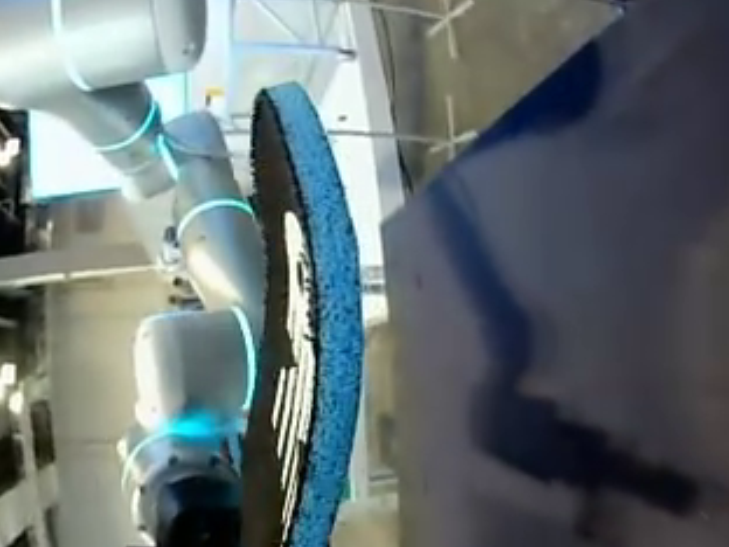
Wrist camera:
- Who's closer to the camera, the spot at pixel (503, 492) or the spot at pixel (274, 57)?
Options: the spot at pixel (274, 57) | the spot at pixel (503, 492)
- the spot at pixel (503, 492)
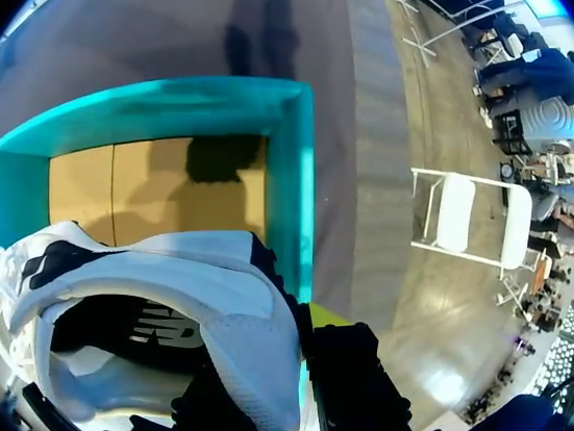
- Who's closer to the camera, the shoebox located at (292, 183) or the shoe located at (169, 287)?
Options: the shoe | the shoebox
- the shoe
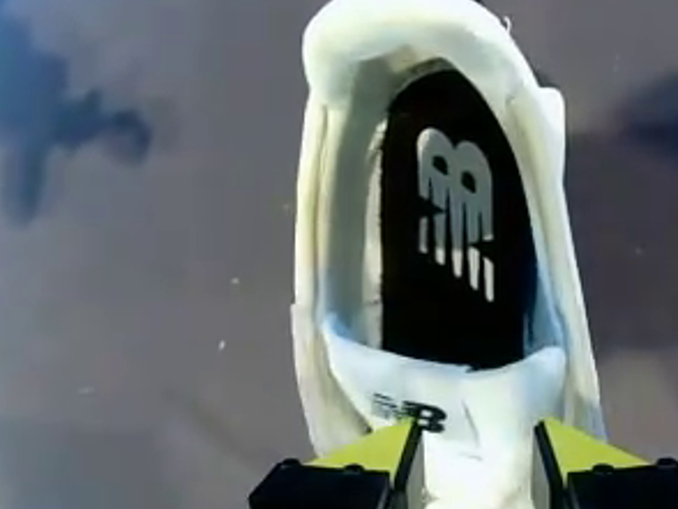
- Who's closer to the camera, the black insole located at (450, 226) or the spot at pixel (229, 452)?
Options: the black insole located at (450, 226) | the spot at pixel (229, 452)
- the black insole located at (450, 226)
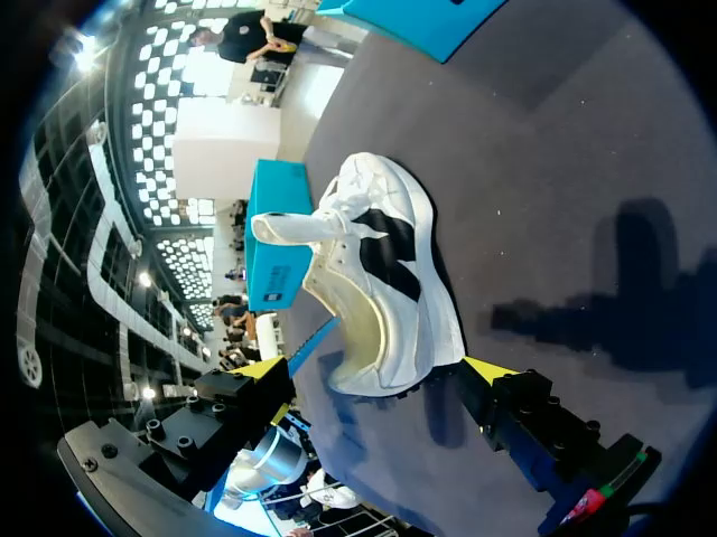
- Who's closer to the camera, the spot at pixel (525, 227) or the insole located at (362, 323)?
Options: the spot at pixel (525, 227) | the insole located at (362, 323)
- the spot at pixel (525, 227)
